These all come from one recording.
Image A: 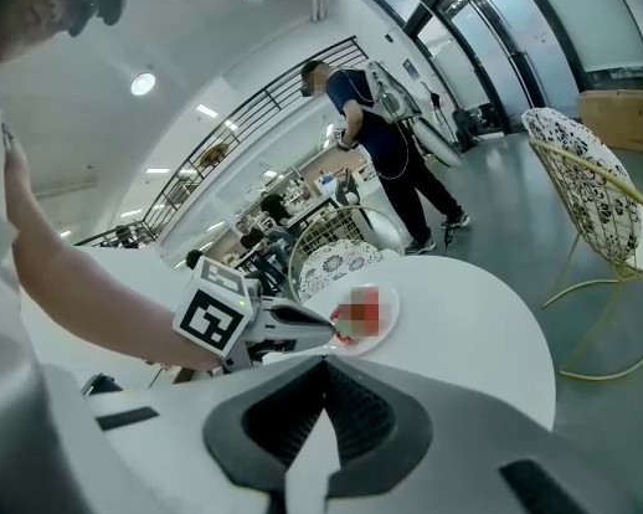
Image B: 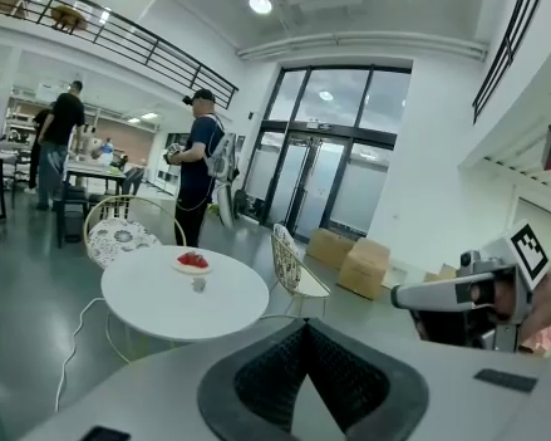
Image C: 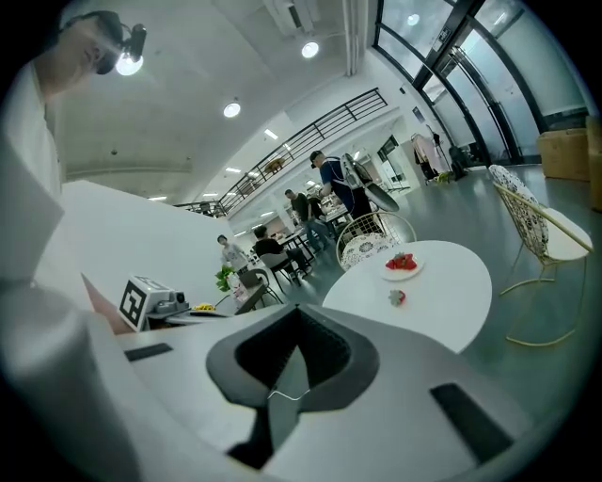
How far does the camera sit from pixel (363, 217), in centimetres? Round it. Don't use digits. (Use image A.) Two hundred forty-two centimetres.
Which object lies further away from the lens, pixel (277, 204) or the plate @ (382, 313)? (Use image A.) Pixel (277, 204).
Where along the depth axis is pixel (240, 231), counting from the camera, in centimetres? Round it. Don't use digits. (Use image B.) Three hundred seventy-seven centimetres.
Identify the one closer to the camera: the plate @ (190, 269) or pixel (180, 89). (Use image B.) The plate @ (190, 269).
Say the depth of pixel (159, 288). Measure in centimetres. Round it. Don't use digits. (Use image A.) Two hundred sixty-two centimetres.
